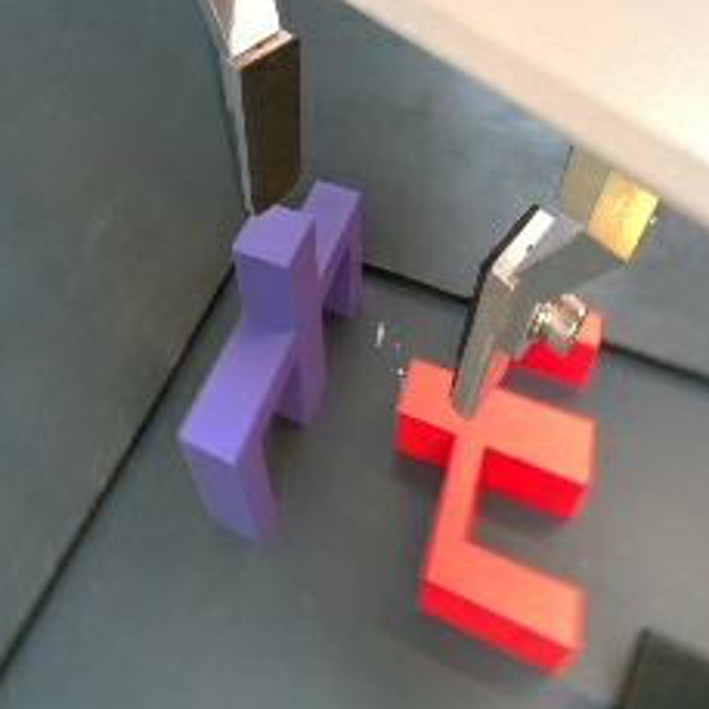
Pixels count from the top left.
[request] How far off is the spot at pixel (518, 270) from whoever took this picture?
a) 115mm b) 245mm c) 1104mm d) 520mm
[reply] a
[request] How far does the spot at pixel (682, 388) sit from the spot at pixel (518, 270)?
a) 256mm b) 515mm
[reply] a
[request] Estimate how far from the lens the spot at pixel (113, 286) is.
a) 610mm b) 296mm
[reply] b
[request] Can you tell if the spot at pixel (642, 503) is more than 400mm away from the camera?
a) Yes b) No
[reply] b
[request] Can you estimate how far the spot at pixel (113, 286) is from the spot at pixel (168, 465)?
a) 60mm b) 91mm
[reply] b
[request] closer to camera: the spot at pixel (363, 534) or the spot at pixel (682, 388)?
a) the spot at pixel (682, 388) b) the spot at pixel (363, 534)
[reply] b
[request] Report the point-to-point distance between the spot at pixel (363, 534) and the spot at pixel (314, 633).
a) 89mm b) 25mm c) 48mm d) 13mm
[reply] c
